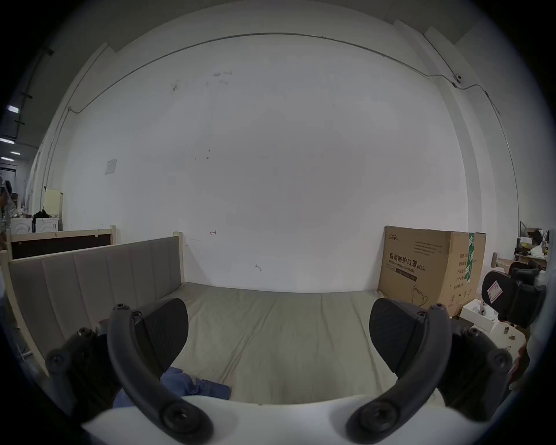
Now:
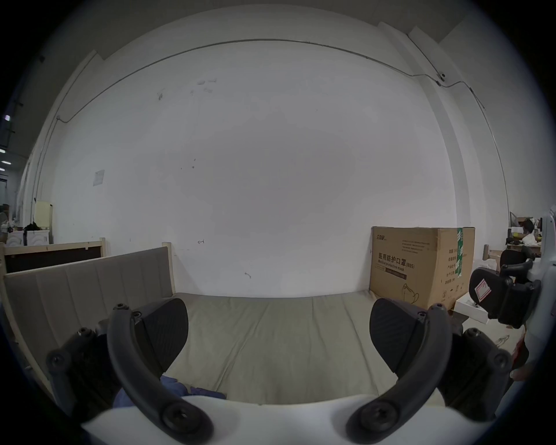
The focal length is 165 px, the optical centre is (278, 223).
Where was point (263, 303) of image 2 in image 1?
[272, 297]
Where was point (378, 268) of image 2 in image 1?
[388, 268]
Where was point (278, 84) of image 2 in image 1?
[294, 78]
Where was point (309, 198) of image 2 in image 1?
[323, 194]
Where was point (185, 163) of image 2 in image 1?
[199, 154]
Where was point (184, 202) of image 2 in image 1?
[197, 193]
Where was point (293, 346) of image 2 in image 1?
[301, 341]
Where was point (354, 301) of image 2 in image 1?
[361, 299]
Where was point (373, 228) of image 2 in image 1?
[385, 227]
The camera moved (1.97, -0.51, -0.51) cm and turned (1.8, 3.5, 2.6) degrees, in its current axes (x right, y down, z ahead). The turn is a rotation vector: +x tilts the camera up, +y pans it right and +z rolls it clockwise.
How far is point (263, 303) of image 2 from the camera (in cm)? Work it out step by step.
Match in image 1: (272, 297)
Lens distortion: too large to triangulate
Estimated depth ~ 98.3 cm
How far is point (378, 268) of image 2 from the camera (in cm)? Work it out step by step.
Match in image 1: (388, 268)
Lens distortion: too large to triangulate
Estimated depth ~ 103.1 cm
